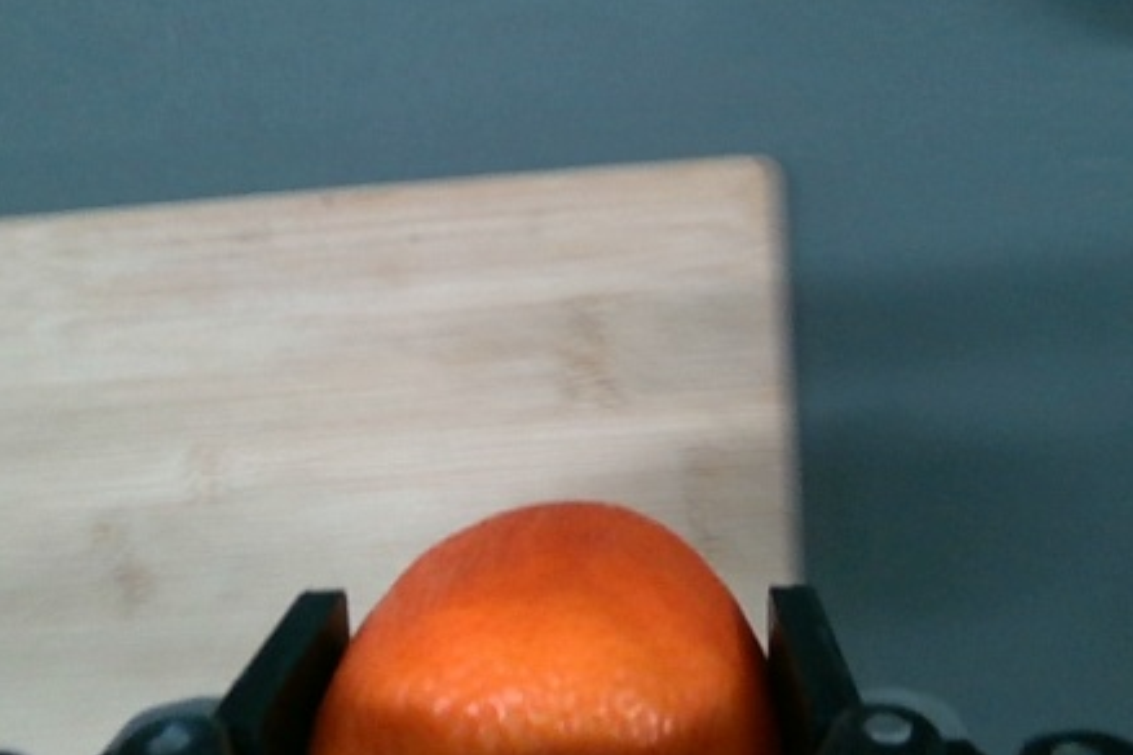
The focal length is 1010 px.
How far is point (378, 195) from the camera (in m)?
0.289
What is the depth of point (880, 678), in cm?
33.8
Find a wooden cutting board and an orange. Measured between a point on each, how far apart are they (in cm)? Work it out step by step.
Wooden cutting board: at (89, 438), depth ≈ 30.6 cm
Orange: at (549, 722), depth ≈ 11.8 cm
Difference in the image plane ≈ 15.6 cm
Depth difference = 30.6 - 11.8 = 18.8 cm
Distance = √(difference in the image plane² + depth difference²) = √(15.6² + 18.8²) = 24.4 cm
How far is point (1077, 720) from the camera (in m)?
0.342
